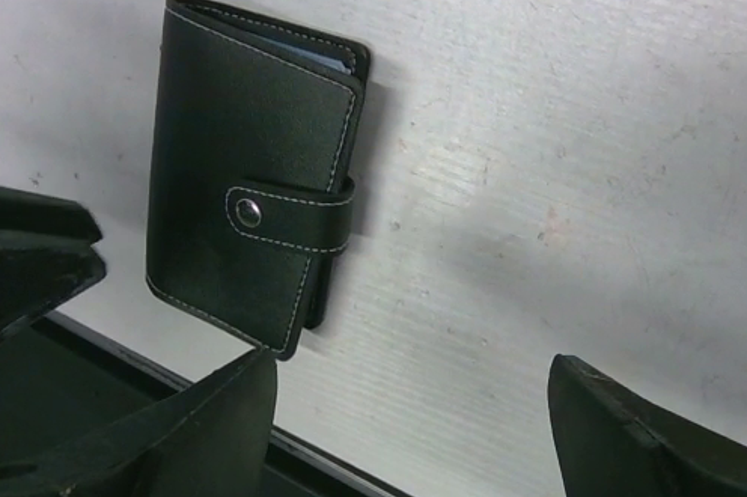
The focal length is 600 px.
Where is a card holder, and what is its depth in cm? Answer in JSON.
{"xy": [261, 94], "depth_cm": 18.1}
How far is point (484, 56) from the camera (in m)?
0.172
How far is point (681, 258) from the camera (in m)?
0.170
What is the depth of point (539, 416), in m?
0.206
